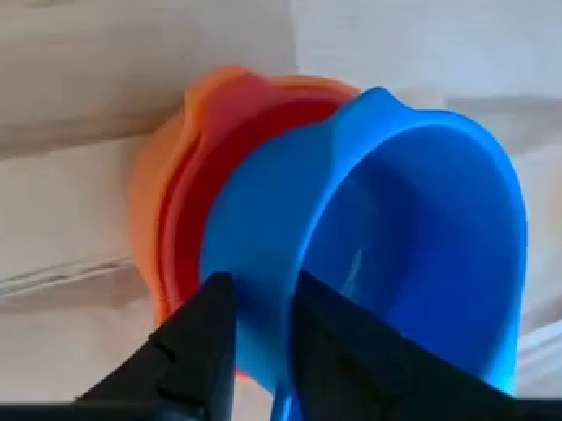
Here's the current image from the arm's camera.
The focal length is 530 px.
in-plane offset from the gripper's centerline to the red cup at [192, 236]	0.6 inches left, then 0.2 inches up
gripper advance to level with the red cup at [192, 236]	0.7 inches
